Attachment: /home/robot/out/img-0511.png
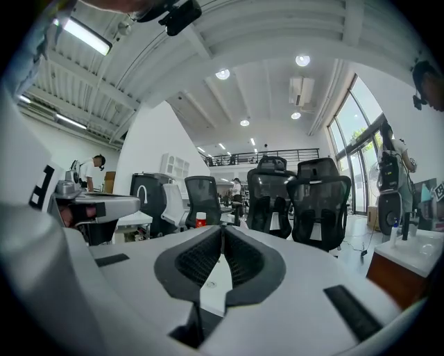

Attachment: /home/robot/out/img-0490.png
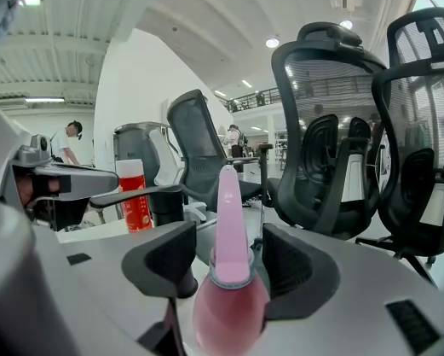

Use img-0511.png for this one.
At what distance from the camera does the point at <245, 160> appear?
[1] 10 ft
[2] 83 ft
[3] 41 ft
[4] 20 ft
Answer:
[4]
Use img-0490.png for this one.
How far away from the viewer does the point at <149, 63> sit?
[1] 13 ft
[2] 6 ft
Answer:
[2]
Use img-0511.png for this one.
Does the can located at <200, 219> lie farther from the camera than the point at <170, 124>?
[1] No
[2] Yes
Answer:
[1]
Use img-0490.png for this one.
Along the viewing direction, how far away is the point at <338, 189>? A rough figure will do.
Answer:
1 ft.
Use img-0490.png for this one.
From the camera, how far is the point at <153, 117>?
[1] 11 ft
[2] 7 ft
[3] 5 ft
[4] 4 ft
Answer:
[2]
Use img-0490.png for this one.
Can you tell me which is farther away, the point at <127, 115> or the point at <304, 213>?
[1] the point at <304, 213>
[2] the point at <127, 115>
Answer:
[2]
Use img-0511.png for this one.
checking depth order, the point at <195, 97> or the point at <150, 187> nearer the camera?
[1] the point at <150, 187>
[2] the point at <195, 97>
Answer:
[1]
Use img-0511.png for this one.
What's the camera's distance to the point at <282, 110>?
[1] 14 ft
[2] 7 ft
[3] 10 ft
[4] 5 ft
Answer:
[1]
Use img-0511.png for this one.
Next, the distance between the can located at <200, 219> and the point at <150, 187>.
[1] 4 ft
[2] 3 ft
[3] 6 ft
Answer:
[1]
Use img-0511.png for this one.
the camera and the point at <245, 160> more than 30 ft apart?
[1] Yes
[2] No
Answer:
[2]
